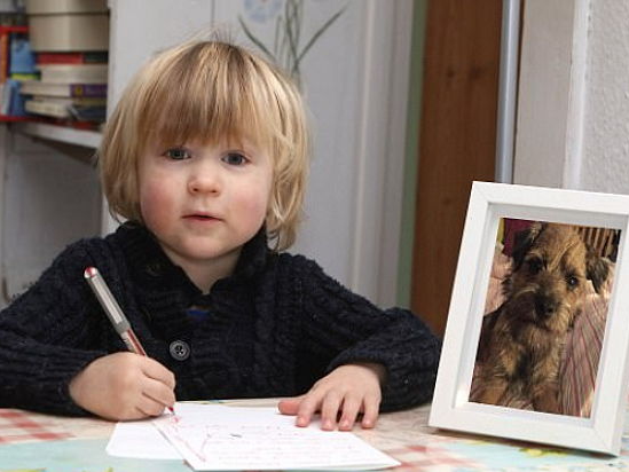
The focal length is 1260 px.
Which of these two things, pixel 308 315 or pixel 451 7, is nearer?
pixel 308 315

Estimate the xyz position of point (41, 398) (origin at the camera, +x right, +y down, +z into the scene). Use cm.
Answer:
(-24, 14, 110)

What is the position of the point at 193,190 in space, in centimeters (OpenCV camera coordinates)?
(-13, -5, 132)

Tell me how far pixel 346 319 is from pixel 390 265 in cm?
113

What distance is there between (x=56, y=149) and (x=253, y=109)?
66.6 inches

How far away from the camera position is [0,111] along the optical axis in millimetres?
2723

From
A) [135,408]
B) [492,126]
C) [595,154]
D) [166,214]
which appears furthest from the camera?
[492,126]

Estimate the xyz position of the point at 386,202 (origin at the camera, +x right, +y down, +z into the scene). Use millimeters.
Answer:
(142, -67, 2479)

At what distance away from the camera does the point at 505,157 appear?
5.66 feet

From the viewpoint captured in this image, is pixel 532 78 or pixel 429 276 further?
pixel 429 276

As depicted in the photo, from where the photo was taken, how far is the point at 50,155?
9.64ft

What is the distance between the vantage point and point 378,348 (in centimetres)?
123

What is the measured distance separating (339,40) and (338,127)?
165 millimetres

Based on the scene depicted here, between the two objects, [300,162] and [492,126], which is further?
[492,126]

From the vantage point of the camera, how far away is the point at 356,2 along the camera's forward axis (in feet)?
7.85

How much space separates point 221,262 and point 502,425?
47cm

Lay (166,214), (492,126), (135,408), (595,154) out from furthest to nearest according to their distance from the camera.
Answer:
(492,126), (595,154), (166,214), (135,408)

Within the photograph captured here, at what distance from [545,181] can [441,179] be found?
55cm

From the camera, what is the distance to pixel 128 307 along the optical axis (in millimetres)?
1357

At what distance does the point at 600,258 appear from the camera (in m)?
1.08

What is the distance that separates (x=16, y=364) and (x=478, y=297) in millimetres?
422

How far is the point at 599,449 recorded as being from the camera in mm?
1026

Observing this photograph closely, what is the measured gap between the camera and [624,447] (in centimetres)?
106
